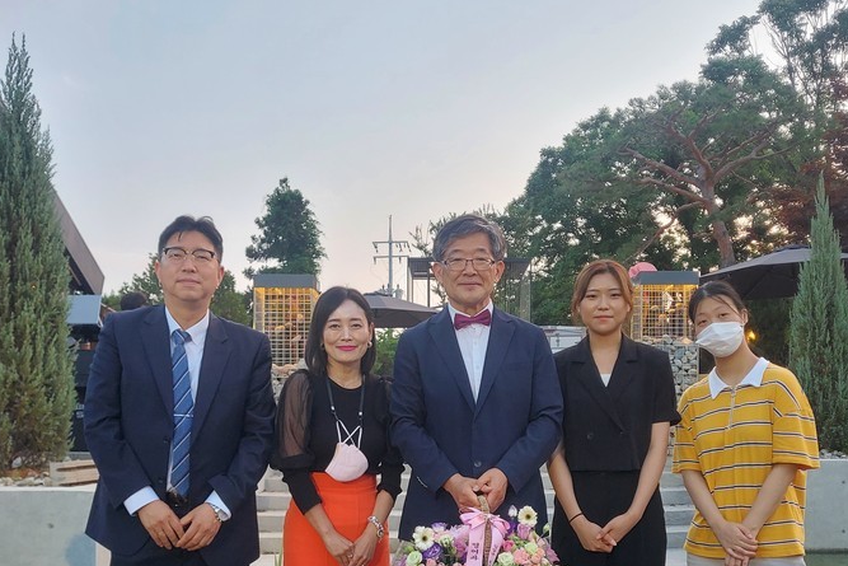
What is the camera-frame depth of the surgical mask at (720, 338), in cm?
276.0
